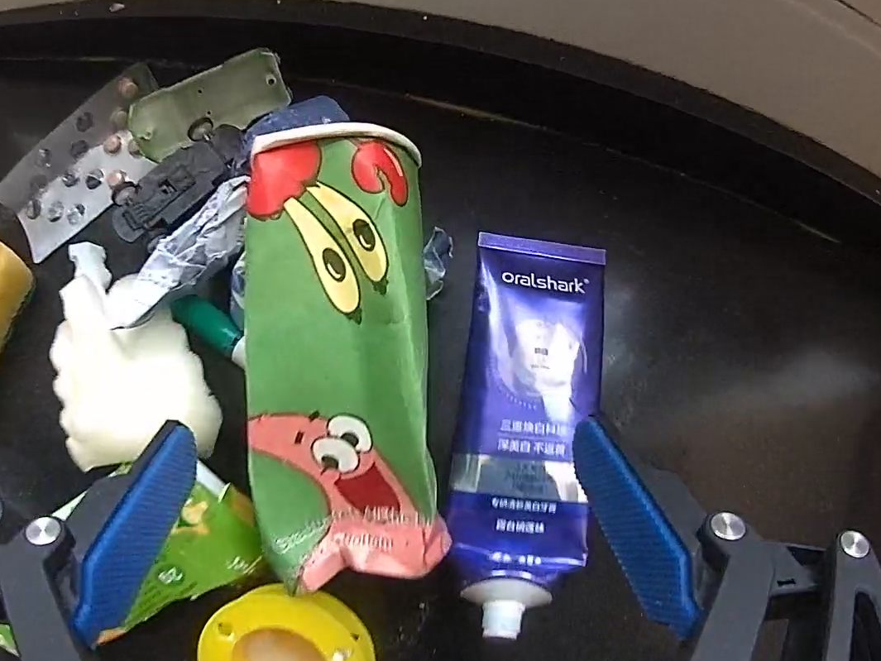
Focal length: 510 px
Prompt: If a push sent the blue toothpaste tube sliding toward the green cartoon cup, which direction would it head from the camera's viewpoint, right or left? Format: JSON
Response: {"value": "left"}

Prompt: To touch the blue toothpaste tube and then the green cartoon cup, should the gripper travel to the right or left? Format: JSON
Response: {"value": "left"}

